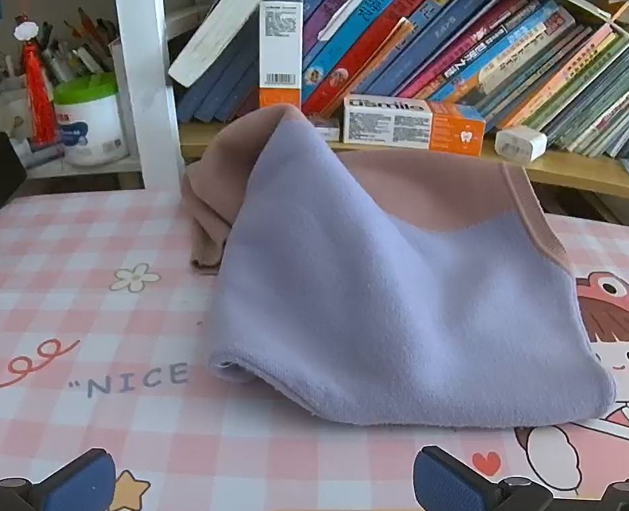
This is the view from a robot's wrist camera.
Q1. Could you estimate how far point (x=371, y=381) is from the camera? (Unit: cm) Say it as you would aloud.
A1. twenty-five centimetres

Q2. Say the depth of point (x=63, y=432). (Unit: cm) Say it as you would aloud.
A2. twenty-five centimetres

Q3. Is the camera more than 60 centimetres away from point (x=566, y=378)?
A3. no

Q4. Give the depth of point (x=323, y=406) relative to the camera. (Unit: cm) Say it as you would aloud.
A4. twenty-four centimetres

Q5. please estimate depth for point (x=495, y=346)
(Unit: cm) Say it as you would aloud.
A5. twenty-nine centimetres

Q6. I'm checking: point (x=593, y=459) further than 10 centimetres from the camera?
A6. yes

Q7. From the camera, how far is point (x=329, y=355)? (Unit: cm) Say it as you would aloud.
A7. twenty-six centimetres

